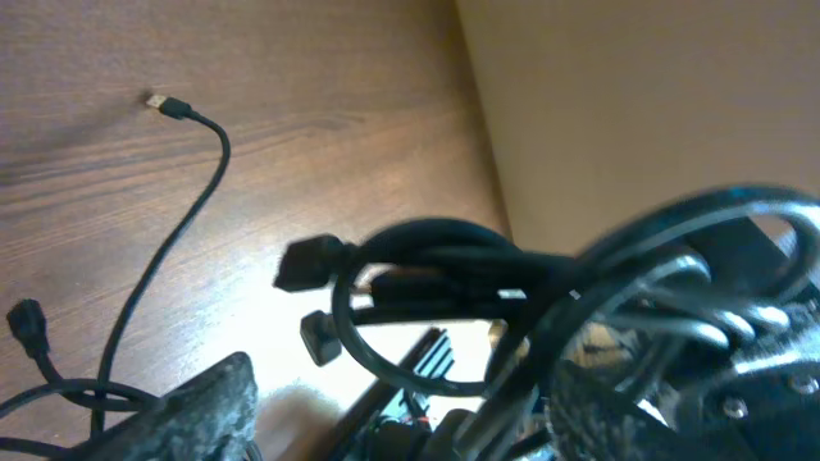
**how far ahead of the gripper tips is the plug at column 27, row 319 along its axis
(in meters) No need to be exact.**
0.14 m.

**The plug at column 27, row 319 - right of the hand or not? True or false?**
False.

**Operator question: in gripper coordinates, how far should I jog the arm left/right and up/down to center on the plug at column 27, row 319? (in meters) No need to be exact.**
Left 0.24 m; down 0.09 m.

